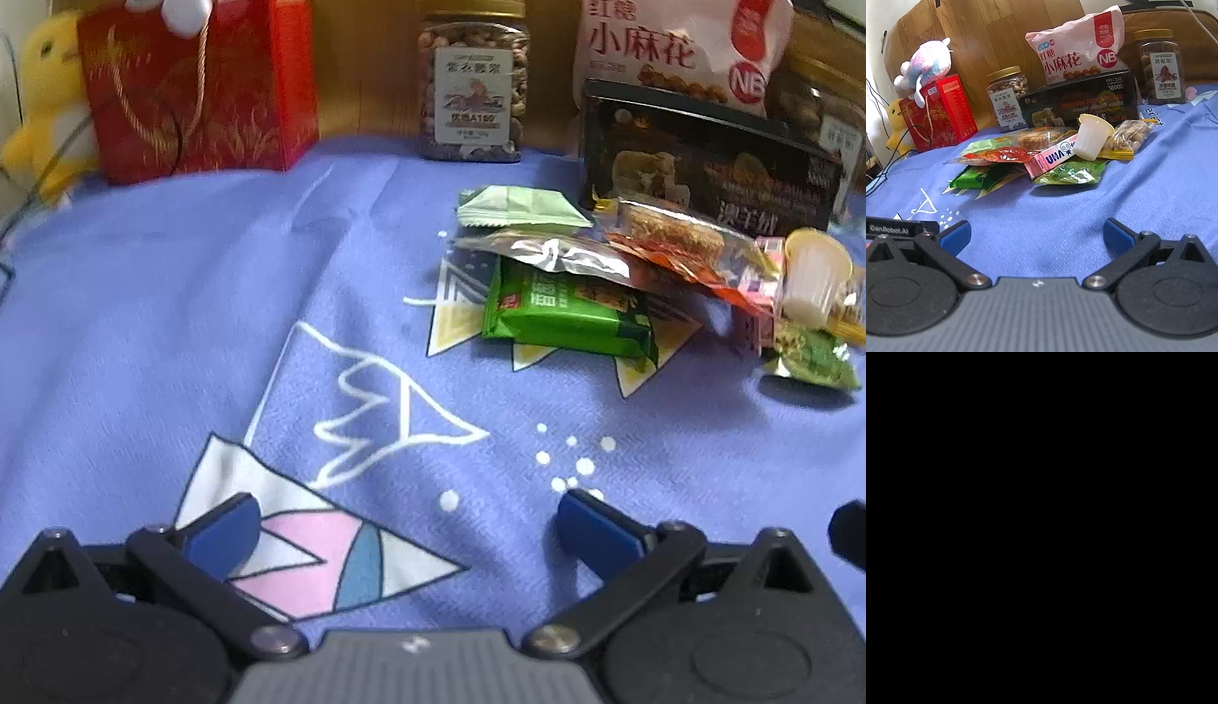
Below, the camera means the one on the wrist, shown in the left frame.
Q: Tell me the distance between the camera and the gold-lidded nut jar @ x=473, y=77.
a. 34.3 centimeters
b. 74.0 centimeters
A: a
Q: Is the blue cloth @ x=149, y=332 less than 8 centimeters away from where the picture was taken?
a. Yes
b. No
A: b
Q: Pixel x=324, y=52 — depth?
a. 28.6 centimeters
b. 41.3 centimeters
A: b
Q: Please tell me the depth of the green wrapper @ x=570, y=314 as seen from the camera.
a. 5.7 centimeters
b. 3.1 centimeters
c. 19.0 centimeters
d. 10.4 centimeters
A: c
